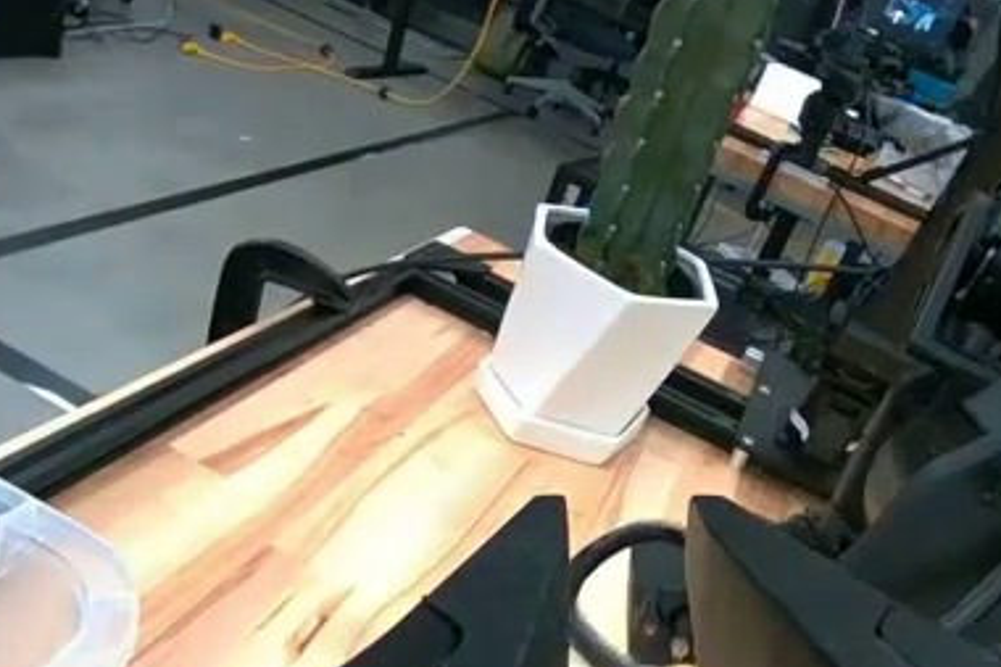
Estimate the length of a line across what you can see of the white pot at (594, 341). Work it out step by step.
Actual span ≈ 12.0 cm
Opposite edges: (507, 310), (673, 370)
Apparent span = √((673 − 507)² + (370 − 310)²) = 177 px
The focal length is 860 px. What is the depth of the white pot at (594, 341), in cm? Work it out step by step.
Depth = focal length × actual span / apparent span = 860 × 12.0 / 177 = 58.3 cm
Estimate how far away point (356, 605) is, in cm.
42.9
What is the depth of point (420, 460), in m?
0.545
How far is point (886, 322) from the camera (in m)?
0.596
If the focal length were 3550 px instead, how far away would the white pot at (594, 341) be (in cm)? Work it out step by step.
Depth = focal length × actual span / apparent span = 3550 × 12.0 / 177 = 240.7 cm
